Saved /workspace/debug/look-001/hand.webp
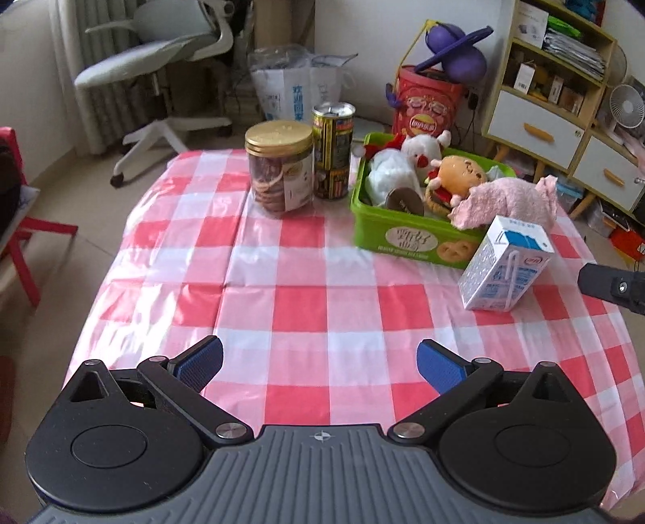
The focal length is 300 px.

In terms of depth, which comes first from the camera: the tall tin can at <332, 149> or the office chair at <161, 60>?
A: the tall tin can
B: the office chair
A
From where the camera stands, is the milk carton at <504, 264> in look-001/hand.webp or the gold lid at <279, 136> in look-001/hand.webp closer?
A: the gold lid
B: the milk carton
B
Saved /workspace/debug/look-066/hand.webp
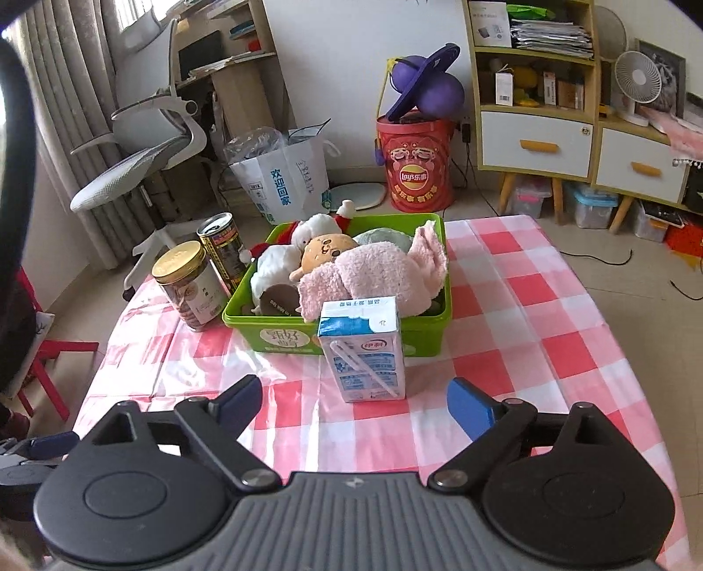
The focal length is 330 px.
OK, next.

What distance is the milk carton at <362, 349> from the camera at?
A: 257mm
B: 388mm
A
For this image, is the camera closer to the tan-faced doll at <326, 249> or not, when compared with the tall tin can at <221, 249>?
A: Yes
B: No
A
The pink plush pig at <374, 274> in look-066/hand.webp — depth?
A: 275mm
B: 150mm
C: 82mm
A
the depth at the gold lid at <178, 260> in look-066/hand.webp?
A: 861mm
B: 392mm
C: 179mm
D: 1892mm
B
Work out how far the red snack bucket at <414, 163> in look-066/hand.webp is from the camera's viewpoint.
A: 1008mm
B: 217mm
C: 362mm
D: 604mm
A
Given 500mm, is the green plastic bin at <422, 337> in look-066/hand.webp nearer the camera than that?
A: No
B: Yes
B
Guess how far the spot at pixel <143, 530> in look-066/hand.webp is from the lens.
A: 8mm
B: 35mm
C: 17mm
B
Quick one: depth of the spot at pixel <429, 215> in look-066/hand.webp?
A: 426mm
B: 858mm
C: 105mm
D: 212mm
A
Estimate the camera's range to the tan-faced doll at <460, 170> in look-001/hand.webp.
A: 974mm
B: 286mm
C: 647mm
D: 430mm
B
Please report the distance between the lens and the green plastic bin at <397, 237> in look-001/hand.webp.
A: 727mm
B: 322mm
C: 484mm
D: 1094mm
B
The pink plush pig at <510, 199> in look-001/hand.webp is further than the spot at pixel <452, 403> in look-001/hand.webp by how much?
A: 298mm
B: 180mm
B
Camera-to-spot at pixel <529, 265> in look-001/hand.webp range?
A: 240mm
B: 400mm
A
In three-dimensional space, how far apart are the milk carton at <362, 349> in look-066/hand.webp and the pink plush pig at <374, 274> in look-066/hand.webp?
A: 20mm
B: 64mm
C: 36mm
B
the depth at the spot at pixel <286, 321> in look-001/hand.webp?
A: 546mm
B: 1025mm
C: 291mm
C
